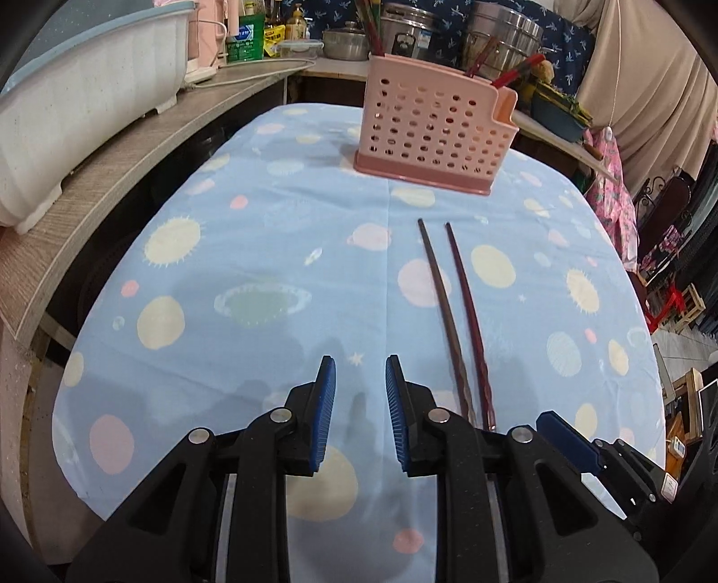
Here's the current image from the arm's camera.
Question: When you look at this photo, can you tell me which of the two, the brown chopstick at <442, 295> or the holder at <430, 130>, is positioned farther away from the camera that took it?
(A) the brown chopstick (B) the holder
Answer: B

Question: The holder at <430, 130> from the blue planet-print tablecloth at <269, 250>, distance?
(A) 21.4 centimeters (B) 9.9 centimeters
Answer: A

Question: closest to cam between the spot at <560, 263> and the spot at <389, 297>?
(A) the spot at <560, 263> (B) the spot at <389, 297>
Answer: B

